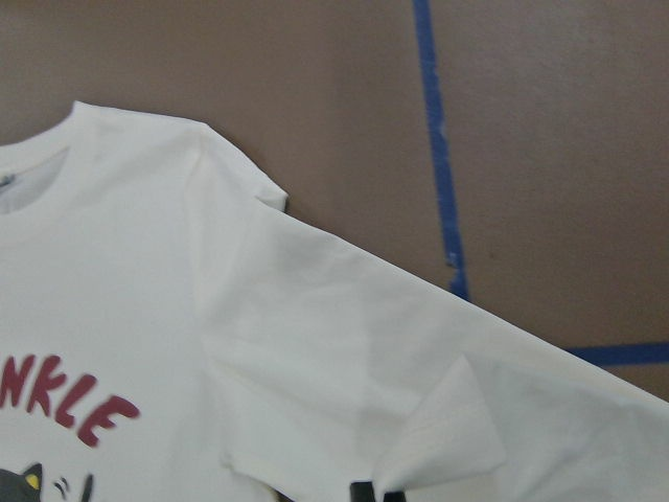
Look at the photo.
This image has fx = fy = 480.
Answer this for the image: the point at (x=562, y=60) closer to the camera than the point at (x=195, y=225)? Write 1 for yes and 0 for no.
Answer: 1
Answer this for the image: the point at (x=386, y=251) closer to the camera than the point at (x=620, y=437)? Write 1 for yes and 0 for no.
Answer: 0
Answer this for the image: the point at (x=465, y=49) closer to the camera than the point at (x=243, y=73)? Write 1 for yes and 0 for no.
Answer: 1
